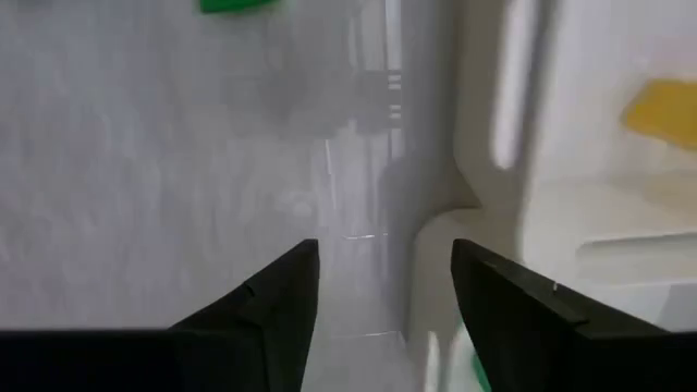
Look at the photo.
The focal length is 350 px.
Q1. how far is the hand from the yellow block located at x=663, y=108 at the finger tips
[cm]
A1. Roughly 16.7 cm.

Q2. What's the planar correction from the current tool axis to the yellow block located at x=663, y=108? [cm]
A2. Right by 14.3 cm; up by 3.6 cm.

